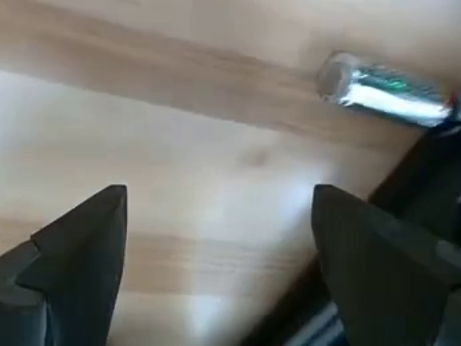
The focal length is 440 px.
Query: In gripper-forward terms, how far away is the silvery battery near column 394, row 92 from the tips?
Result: 19 mm
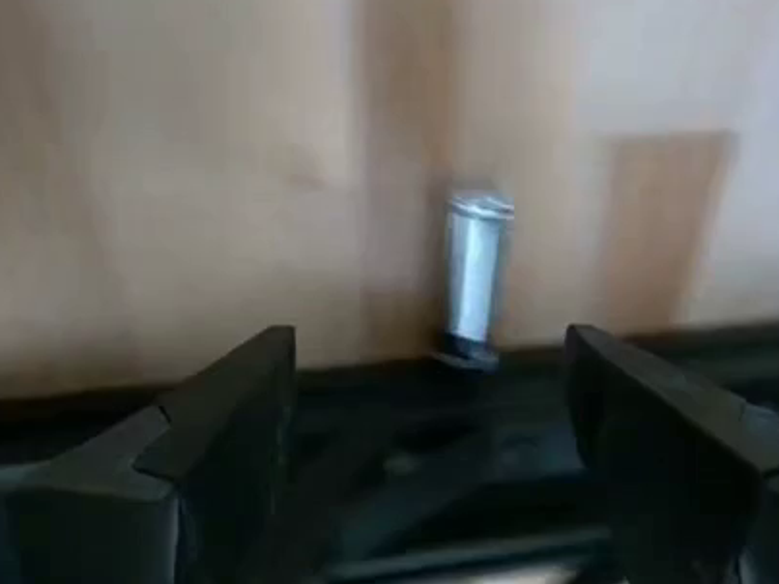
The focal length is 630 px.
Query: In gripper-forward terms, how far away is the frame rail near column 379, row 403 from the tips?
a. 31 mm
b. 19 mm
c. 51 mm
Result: a.
